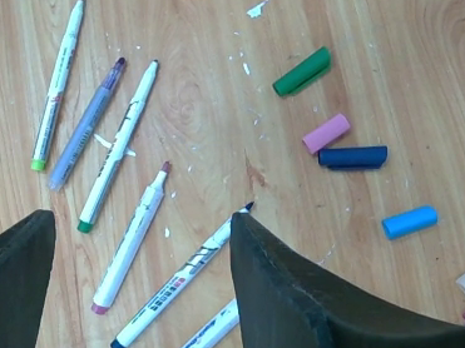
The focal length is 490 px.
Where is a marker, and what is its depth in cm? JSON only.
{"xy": [153, 195], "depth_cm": 32.9}
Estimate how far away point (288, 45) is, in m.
0.33
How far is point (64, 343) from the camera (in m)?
0.34
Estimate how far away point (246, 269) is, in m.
0.12
